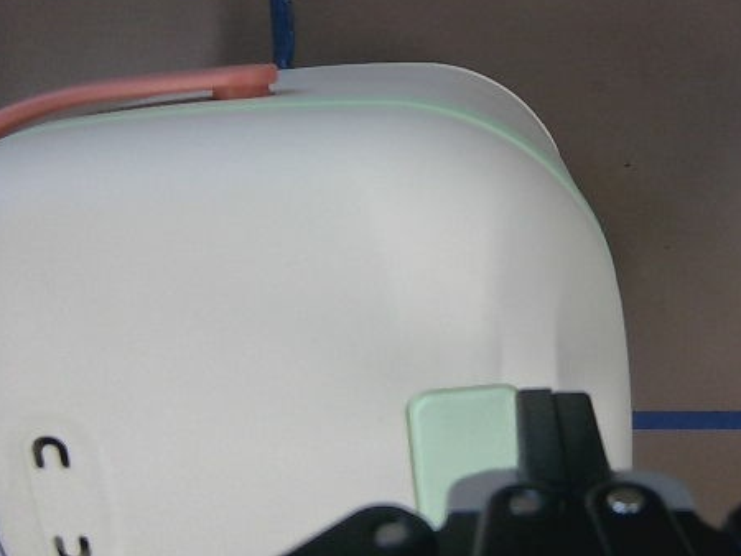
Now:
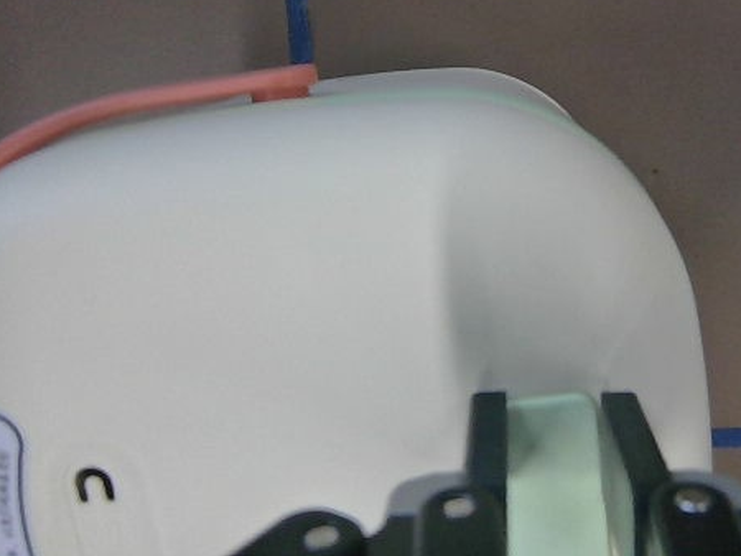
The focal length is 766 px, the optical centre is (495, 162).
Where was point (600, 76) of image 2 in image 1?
[576, 72]
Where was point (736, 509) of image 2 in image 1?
on the gripper
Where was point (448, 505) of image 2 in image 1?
on the gripper
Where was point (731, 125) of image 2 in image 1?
[703, 123]
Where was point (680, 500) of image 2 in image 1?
on the gripper
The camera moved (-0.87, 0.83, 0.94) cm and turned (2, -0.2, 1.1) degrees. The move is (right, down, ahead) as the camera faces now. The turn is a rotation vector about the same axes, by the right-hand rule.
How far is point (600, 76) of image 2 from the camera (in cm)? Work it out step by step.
Match in image 1: (576, 72)
Lens distortion: small
Without the rotation = (576, 72) rotated by (-2, 0.2, -1.1) degrees = (577, 97)
Parallax in x = 577 - 600 = -23 px
Pixels from centre = 577 - 495 = 82 px
Depth = (focal length × move right - pixels from centre × move ahead) / parallax = (766 × (-0.87) - 82 × 0.94) / (-23) = (-666.42 - 77.08) / (-23) = -743.5 / (-23) = 32.3 cm
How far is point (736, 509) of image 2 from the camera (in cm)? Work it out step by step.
Match in image 1: it moves with the camera, so can't triangulate
Depth by eye ≈ 11.4 cm
